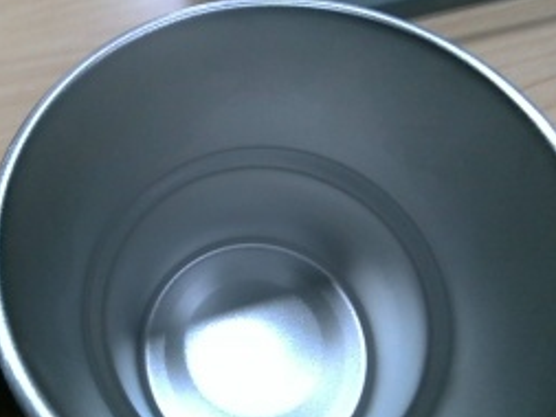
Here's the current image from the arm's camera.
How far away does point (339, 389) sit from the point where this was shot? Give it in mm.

Roughly 106 mm from the viewpoint.

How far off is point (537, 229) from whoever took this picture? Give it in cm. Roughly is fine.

7 cm from the camera.

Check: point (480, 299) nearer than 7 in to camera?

Yes

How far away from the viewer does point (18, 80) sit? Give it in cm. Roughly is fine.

Close to 21 cm.

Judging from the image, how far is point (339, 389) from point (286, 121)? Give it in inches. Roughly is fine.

Approximately 2 in.

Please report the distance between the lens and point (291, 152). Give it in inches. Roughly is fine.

It's 4 in away.

